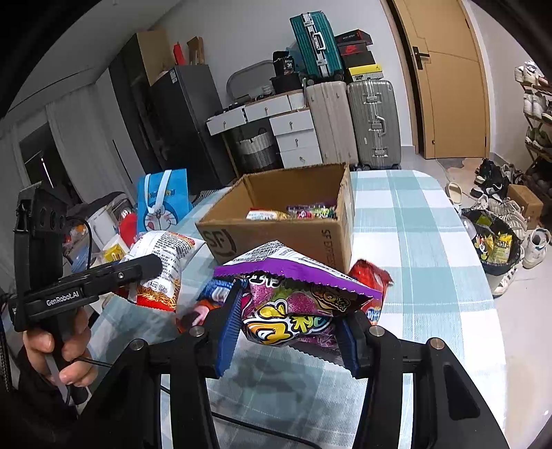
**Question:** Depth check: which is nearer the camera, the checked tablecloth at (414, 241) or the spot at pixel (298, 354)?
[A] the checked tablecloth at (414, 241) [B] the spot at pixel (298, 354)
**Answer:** [B]

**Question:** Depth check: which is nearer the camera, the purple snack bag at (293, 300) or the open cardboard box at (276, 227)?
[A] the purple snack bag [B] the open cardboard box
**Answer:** [A]

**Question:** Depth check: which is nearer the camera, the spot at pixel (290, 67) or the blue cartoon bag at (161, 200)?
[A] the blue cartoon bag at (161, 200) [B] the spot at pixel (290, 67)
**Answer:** [A]

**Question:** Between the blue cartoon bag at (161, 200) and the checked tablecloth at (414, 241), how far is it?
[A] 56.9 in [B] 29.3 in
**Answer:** [B]

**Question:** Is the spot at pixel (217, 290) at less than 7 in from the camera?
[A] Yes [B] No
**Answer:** [B]

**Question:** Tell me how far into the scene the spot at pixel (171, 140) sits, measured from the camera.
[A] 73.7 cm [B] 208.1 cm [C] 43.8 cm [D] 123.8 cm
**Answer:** [B]

